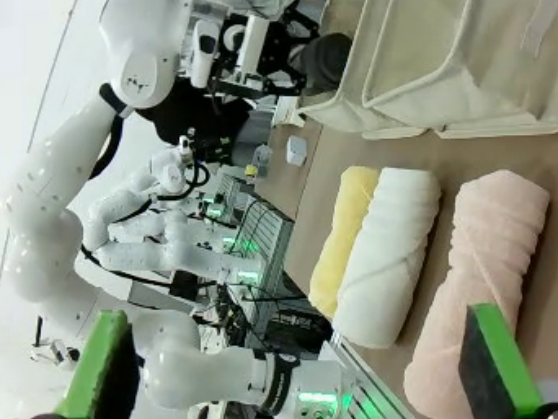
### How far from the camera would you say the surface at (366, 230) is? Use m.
The depth is 0.687 m.

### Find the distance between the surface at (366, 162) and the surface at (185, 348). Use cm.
roughly 48.8 cm

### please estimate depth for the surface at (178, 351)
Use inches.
The depth is 41.9 in.

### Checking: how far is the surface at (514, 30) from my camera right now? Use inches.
Around 17.8 in.

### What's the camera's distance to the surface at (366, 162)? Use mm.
Estimated at 994 mm.

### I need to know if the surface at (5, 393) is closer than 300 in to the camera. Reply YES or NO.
YES

